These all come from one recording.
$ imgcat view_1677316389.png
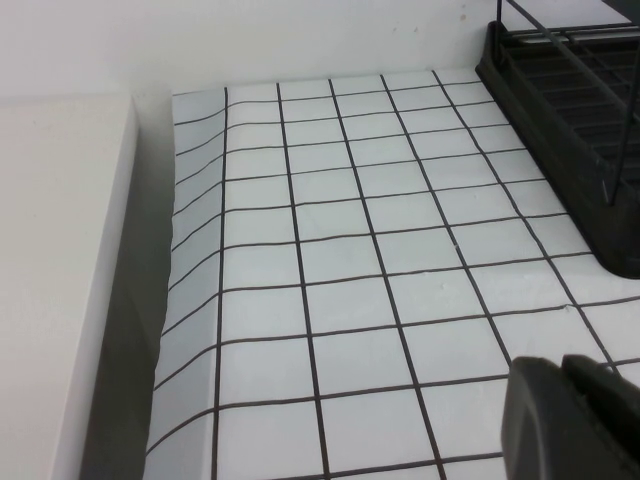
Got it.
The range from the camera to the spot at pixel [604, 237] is 0.396 metres.
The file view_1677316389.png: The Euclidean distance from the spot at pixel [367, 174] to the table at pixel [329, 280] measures 0.128 metres.
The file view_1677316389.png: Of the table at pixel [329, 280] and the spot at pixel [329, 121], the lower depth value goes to the table at pixel [329, 280].
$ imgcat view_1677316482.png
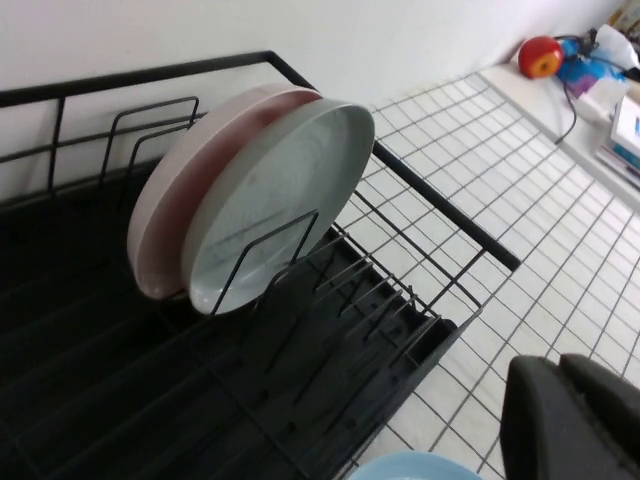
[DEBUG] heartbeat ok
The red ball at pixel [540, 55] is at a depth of 1.265 metres.
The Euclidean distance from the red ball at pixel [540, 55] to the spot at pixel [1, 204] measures 1.103 metres.
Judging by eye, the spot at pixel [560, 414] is 0.088 metres from the camera.
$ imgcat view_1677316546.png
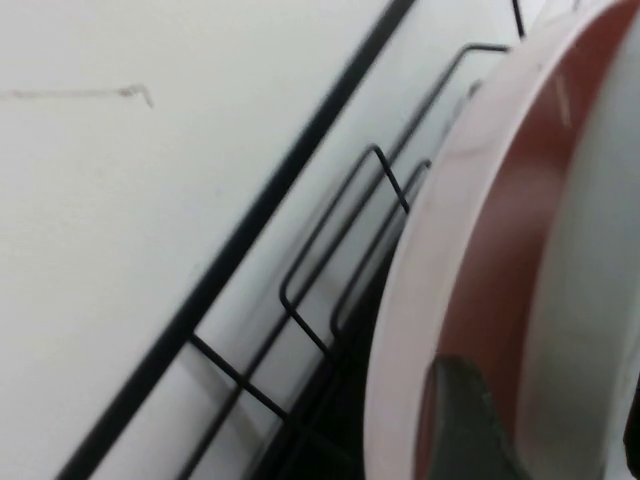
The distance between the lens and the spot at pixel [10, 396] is 0.213 metres.
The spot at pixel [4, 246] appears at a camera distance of 0.200 metres.
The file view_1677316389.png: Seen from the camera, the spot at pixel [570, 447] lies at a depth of 0.078 metres.
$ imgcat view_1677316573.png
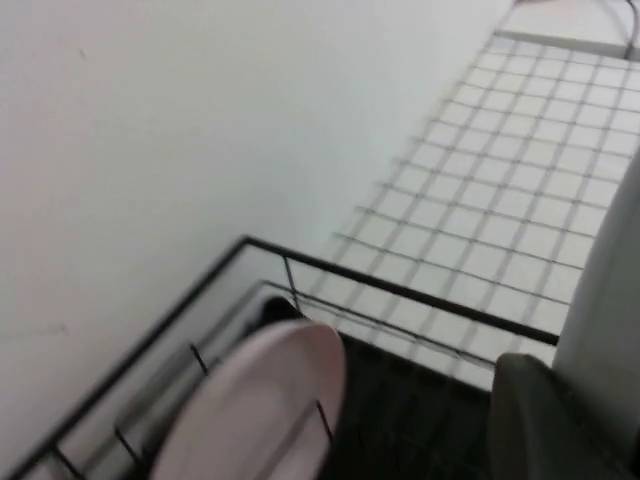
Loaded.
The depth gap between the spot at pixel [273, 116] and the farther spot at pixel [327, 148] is 0.095 metres.
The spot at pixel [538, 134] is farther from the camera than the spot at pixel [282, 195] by 0.294 metres.
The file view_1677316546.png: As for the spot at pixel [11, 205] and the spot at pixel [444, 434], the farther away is the spot at pixel [11, 205].
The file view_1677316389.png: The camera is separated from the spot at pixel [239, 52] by 0.596 metres.
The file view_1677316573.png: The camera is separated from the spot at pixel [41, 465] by 0.410 metres.
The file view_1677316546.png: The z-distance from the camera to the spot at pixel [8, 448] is 0.218 metres.
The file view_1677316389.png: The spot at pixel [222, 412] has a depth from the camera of 0.321 metres.
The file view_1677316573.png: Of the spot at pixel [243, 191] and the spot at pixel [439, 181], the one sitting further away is the spot at pixel [439, 181].
